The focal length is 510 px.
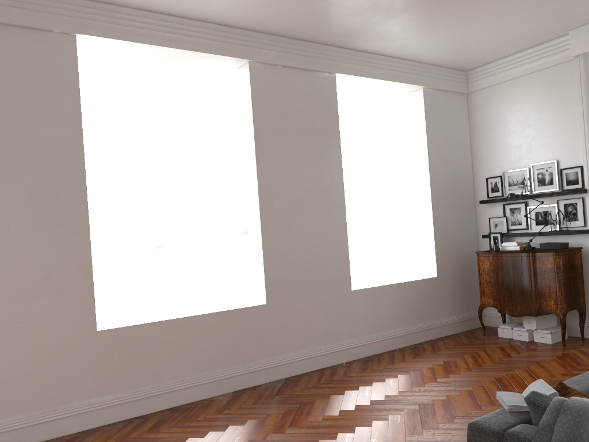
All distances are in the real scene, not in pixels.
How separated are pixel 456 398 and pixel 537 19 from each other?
4.54 metres

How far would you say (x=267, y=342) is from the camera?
5.79 meters

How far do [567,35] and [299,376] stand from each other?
18.2 feet

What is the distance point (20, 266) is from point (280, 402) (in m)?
2.70

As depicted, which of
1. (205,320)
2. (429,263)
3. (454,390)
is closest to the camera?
(454,390)

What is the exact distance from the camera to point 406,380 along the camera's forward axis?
5.46m

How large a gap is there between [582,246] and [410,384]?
3.25m

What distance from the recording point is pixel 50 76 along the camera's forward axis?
465 cm

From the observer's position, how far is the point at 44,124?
459cm

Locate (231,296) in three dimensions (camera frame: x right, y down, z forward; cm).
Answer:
(-231, 234, 1868)

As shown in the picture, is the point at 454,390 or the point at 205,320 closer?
the point at 454,390

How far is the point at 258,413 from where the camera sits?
4756 millimetres

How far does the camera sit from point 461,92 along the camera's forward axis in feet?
26.0

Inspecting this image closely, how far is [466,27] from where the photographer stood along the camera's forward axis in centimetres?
619

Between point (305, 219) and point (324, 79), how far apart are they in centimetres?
181

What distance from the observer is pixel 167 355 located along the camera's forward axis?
202 inches

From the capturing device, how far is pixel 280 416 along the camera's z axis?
462 cm

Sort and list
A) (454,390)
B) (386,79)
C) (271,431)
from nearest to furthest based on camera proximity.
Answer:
(271,431) → (454,390) → (386,79)

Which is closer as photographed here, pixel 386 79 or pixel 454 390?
pixel 454 390

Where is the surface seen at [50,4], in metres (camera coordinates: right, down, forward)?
(-2.21, -2.06, 4.62)

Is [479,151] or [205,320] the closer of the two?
[205,320]

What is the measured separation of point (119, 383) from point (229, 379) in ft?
3.82

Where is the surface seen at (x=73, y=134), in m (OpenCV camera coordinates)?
(-2.05, -0.90, 4.73)
